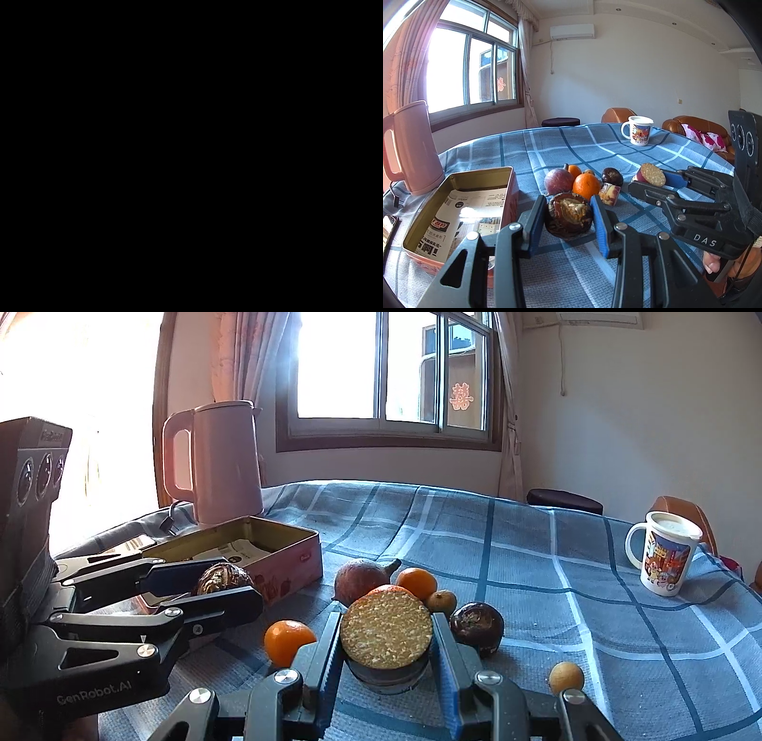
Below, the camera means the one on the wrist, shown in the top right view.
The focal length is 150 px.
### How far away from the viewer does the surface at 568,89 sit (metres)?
Around 2.344 m.

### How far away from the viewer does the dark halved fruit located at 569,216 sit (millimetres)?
Approximately 98 mm.

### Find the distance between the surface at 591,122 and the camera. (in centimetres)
The depth is 253.1 cm.

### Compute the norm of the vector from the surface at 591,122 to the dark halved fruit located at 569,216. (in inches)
I'd say 101.6 in.

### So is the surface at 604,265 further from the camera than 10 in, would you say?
No.

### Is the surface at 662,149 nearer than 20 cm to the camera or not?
No.

